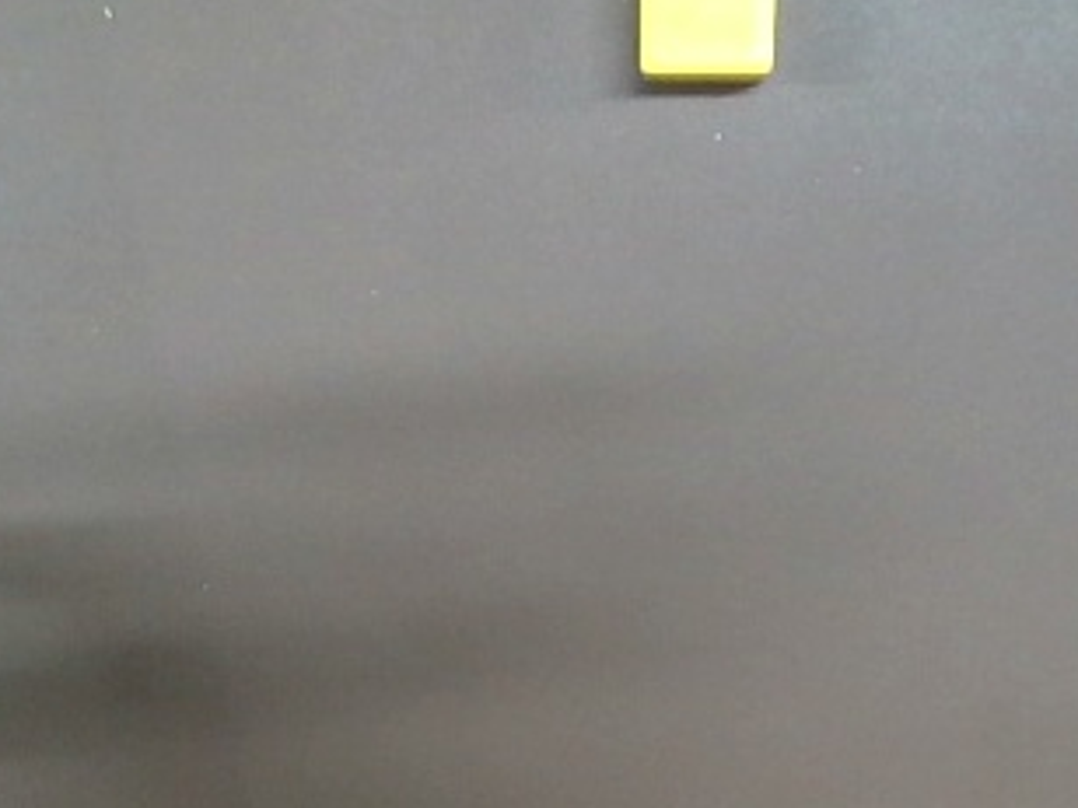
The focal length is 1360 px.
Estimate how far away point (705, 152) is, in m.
0.557
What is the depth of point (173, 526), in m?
0.611
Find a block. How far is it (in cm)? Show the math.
Position in the image: (708, 5)
Edge pixels: (635, 10), (778, 10)
Apparent span = 778 - 635 = 143 px
Physical span ≈ 5.4 cm
Depth = focal length * physical span / apparent span = 1360 * 5.4 / 143 = 51.4 cm
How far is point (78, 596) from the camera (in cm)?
62.3
